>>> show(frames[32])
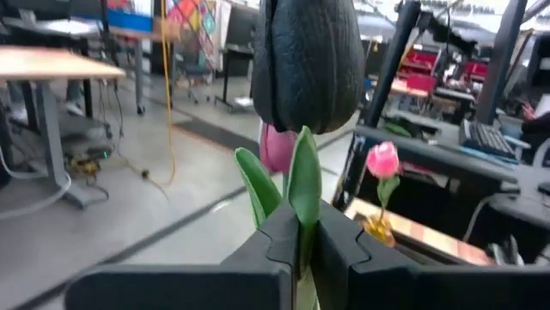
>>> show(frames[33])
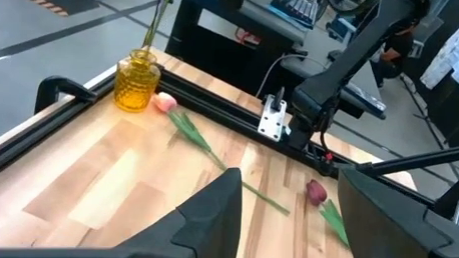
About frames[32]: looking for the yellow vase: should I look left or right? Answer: Right
